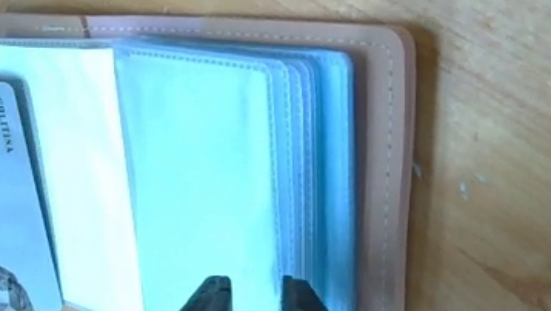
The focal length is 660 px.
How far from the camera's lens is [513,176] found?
0.419ft

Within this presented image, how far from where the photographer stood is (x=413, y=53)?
5.21 inches

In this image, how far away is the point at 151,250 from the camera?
185 mm

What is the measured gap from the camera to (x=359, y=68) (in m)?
0.137

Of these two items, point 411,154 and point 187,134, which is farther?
point 187,134

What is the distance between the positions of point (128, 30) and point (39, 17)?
45mm

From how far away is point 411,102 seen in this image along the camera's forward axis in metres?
0.135

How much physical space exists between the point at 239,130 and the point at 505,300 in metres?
0.067

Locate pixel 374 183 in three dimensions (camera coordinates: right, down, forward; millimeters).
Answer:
(21, 6, 142)

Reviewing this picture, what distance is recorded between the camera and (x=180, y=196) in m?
0.171

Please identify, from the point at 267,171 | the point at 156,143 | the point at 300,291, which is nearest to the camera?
the point at 300,291

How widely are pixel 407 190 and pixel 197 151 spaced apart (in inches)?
2.04

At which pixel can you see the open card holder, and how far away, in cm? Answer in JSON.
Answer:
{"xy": [382, 188], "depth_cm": 14.1}

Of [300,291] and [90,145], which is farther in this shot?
[90,145]

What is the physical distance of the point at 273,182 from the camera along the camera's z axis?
0.148 m

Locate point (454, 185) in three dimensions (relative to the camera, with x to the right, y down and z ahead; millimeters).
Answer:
(36, 6, 136)

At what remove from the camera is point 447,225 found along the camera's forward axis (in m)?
0.139

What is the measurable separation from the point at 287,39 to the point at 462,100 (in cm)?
4.2
